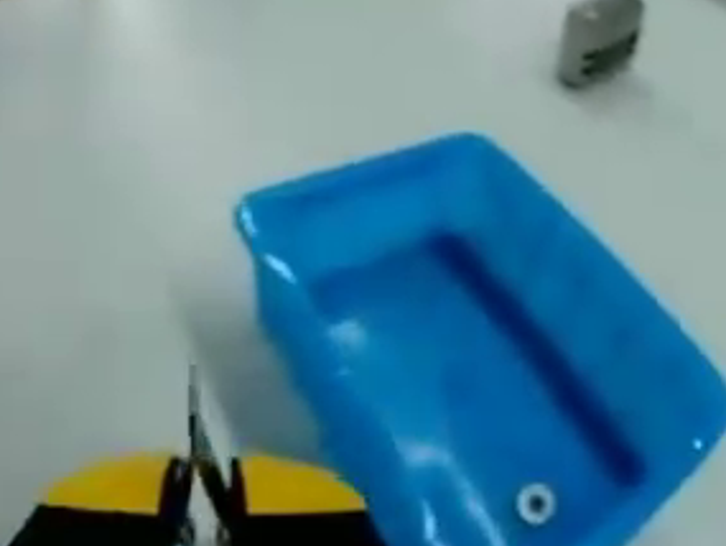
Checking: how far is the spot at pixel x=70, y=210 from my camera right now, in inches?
10.0 inches.
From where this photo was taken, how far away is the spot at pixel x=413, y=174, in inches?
9.1 inches.
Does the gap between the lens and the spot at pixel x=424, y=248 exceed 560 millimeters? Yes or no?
No.
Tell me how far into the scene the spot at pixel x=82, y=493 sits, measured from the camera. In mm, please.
79 millimeters.
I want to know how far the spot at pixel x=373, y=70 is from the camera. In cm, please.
39.2 centimeters.
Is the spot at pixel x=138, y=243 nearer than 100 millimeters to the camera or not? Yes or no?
No.
